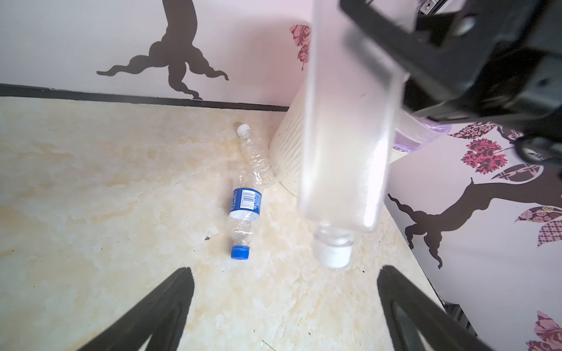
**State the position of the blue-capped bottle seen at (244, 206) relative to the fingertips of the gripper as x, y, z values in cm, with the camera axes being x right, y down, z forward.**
(-7.0, 1.5, 25.8)

